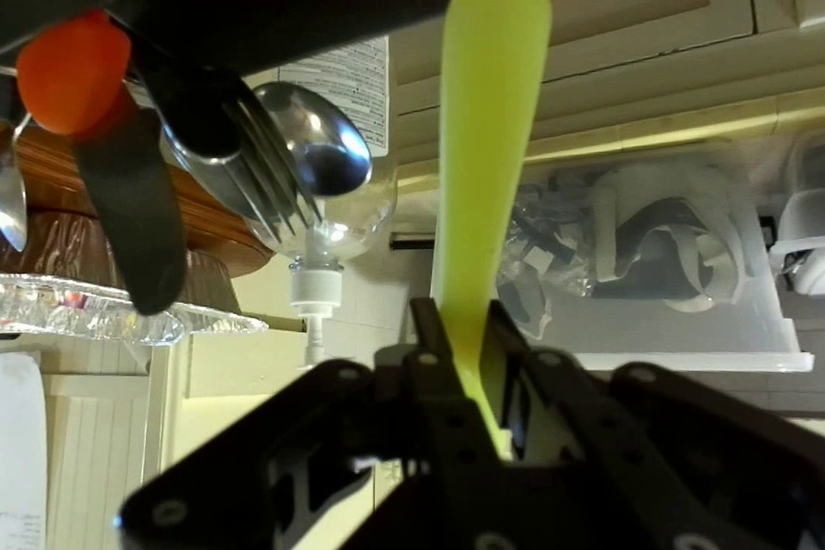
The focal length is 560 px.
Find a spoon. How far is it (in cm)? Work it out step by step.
Pixel: (327, 141)
Edge pixels: (292, 84), (350, 192)
Size in pixels = sqrt((350 - 292)^2 + (192 - 84)^2) = 123 px
Actual size: about 4.6 cm
Depth = focal length * actual size / size in pixels = 560 * 4.6 / 123 = 20.9 cm
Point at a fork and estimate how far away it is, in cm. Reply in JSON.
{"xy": [274, 153], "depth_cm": 20.1}
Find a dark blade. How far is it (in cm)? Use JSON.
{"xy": [140, 215], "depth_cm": 14.1}
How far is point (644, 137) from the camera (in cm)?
68.2
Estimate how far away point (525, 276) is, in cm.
80.3
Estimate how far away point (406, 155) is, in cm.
81.5
